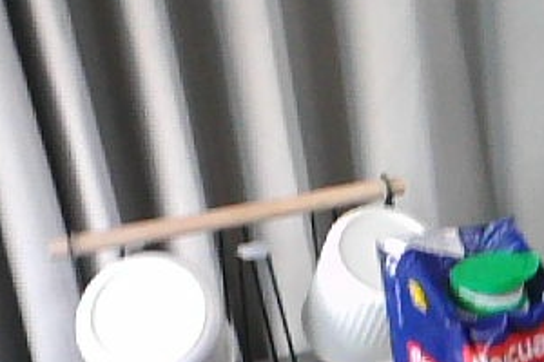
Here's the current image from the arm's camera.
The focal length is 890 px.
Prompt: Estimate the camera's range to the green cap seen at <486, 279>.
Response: About 34.3 centimetres.

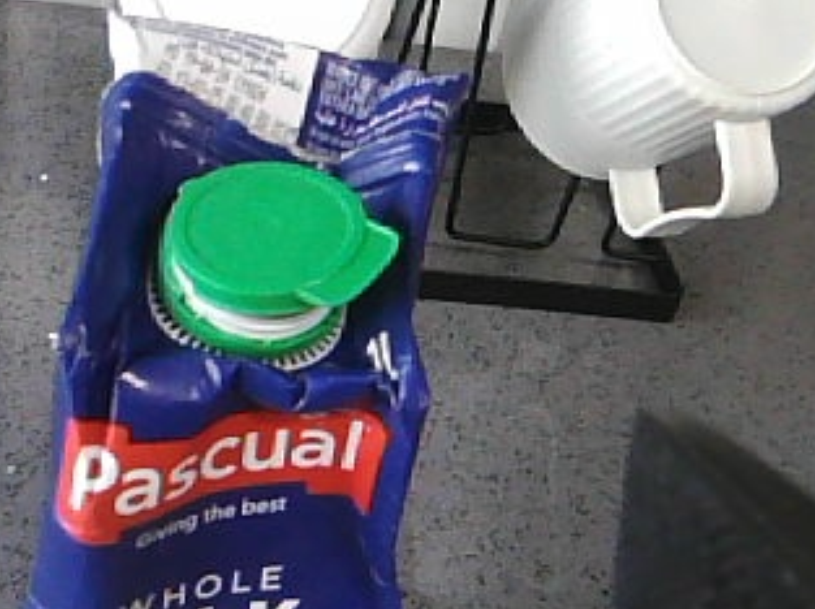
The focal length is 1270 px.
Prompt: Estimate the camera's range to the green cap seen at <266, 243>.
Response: About 18.8 centimetres.

